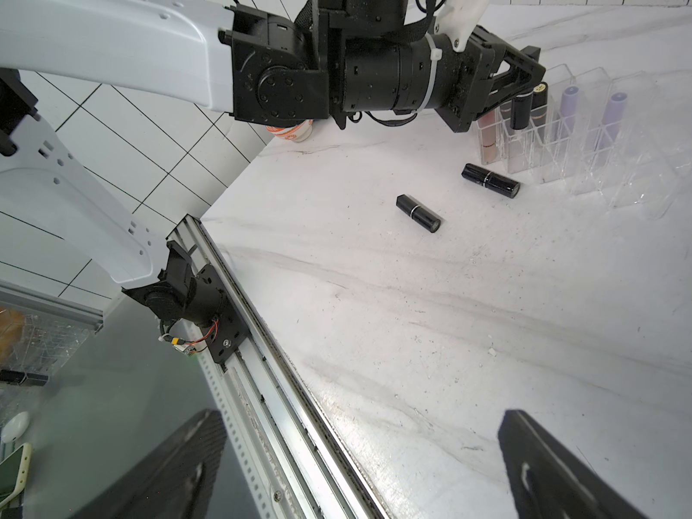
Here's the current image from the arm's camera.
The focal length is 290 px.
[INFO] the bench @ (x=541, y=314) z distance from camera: 300 mm
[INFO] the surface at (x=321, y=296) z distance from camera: 443 mm
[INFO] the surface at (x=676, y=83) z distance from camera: 337 mm
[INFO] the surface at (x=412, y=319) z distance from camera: 363 mm
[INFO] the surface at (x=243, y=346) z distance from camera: 471 mm
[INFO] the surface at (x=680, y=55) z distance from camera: 349 mm
